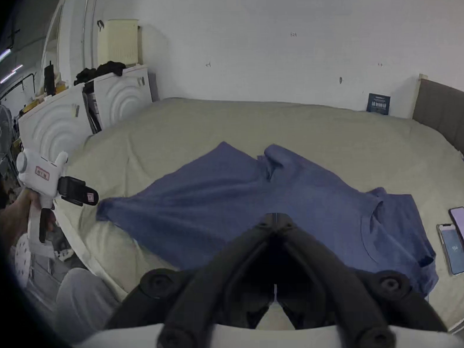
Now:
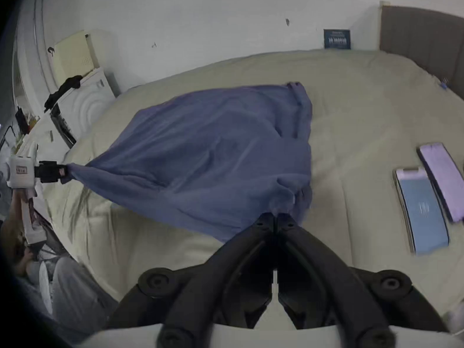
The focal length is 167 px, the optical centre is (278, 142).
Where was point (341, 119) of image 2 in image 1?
[403, 187]
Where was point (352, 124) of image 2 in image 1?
[410, 191]
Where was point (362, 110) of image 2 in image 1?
[414, 180]
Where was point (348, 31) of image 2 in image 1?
[389, 98]
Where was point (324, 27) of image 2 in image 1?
[370, 91]
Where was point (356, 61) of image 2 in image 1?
[400, 131]
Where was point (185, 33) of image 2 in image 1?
[242, 64]
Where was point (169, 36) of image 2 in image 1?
[225, 61]
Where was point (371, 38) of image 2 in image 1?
[407, 107]
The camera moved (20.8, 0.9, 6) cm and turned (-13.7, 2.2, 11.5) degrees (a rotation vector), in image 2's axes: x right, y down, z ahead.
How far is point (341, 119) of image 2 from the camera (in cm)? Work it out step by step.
Match in image 1: (403, 187)
Lens distortion: too large to triangulate
Estimated depth: about 33.3 cm
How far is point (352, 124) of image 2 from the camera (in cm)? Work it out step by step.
Match in image 1: (410, 191)
Lens distortion: too large to triangulate
Estimated depth: about 31.9 cm
